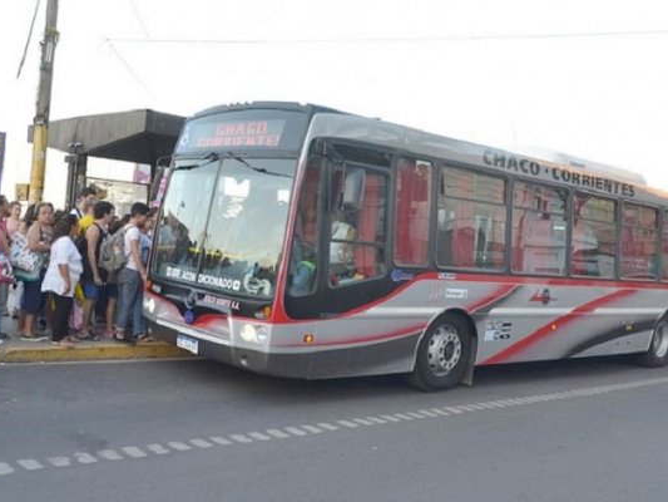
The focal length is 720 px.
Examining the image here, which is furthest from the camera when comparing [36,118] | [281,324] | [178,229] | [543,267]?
[36,118]

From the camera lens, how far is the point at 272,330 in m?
6.52

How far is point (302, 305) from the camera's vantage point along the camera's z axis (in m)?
6.68

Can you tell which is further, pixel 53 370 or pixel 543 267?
pixel 543 267

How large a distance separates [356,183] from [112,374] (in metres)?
3.28

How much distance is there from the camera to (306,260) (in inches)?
264

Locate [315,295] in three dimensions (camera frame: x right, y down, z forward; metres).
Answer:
(-0.18, 0.42, 6.74)

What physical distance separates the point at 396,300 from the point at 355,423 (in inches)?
56.3

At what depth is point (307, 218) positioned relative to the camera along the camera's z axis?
6.68 m

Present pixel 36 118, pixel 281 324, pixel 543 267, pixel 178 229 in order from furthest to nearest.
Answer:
pixel 36 118, pixel 543 267, pixel 178 229, pixel 281 324

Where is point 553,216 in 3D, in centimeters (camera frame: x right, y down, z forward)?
(283, -44, 928)

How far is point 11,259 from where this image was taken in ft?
27.6

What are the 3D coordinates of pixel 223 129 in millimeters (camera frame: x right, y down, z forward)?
(-1156, -1267, 7588)

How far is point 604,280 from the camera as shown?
33.2 feet

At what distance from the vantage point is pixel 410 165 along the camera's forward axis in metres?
7.57

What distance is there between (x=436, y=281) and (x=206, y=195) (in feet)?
8.55

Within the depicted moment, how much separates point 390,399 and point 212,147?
3.24 meters

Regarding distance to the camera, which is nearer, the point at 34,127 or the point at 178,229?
the point at 178,229

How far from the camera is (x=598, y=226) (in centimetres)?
997

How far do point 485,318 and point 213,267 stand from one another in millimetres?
3255

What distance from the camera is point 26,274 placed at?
8384 millimetres

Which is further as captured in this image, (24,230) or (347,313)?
(24,230)

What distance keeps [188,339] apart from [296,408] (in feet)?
4.35
